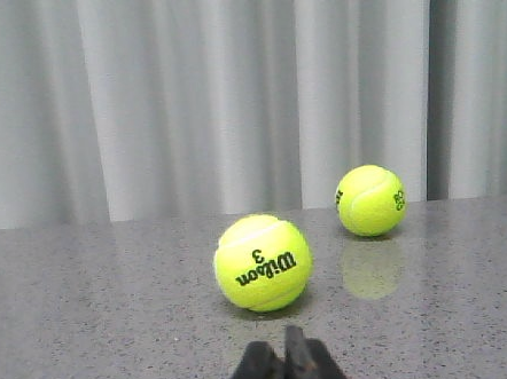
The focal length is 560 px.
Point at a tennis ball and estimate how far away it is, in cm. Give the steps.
Location: (264, 260)
Opposite edges: (247, 309), (277, 218)
Apparent size = sqrt((277 - 247)^2 + (309 - 218)^2) = 96 px
Actual size ≈ 6.5 cm
Distance = focal length * actual size / apparent size = 560 * 6.5 / 96 = 37.9 cm
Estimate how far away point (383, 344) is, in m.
0.341
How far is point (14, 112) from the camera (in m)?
0.634
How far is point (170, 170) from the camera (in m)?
0.676
